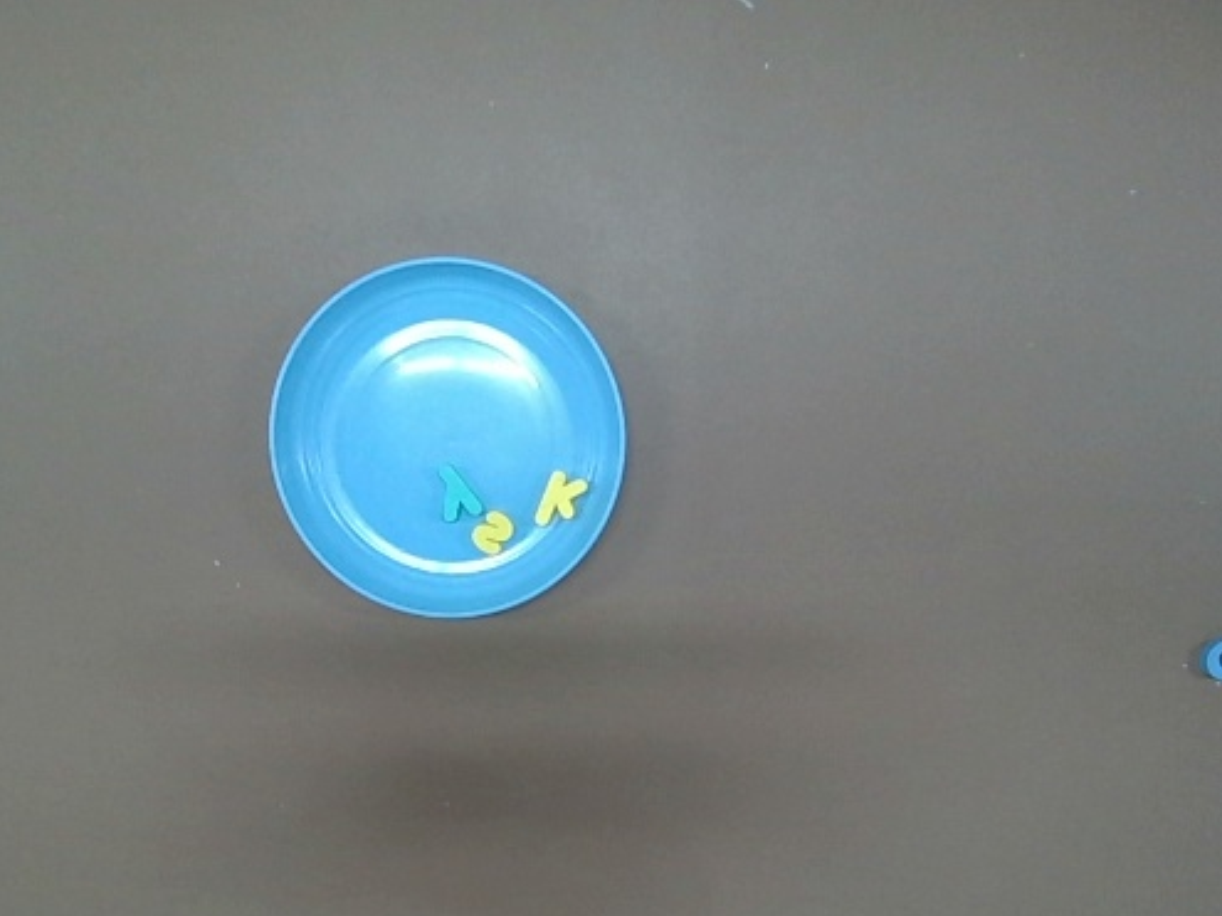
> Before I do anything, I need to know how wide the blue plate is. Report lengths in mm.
196 mm
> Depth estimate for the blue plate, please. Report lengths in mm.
549 mm
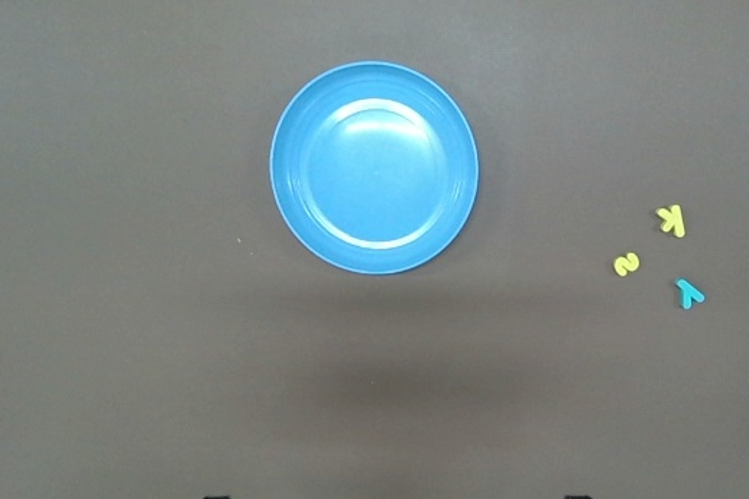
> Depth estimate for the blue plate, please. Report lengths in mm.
549 mm
